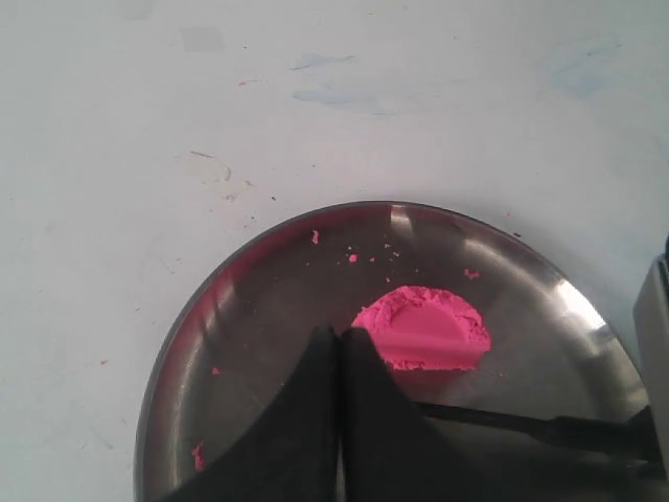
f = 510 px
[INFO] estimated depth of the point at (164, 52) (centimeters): 39.8
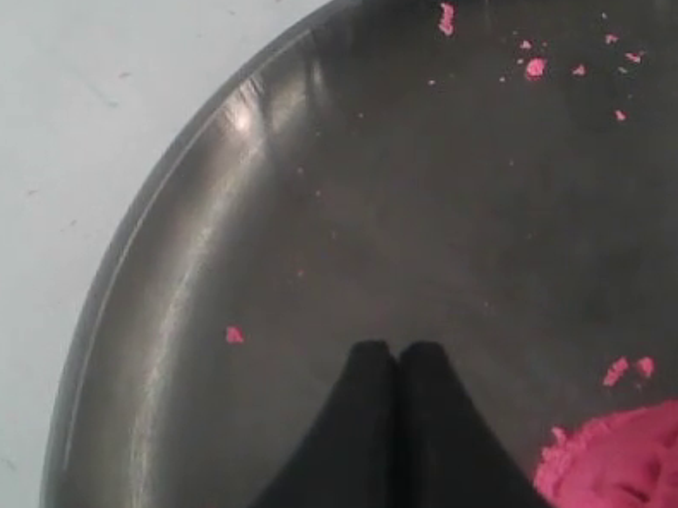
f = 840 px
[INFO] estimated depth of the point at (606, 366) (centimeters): 18.3
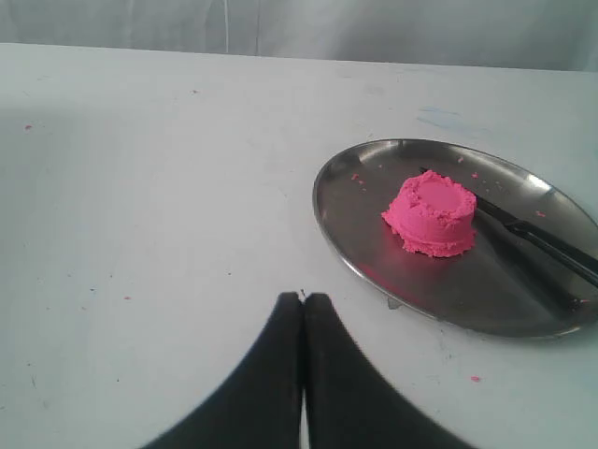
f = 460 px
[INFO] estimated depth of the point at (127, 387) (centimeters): 25.2
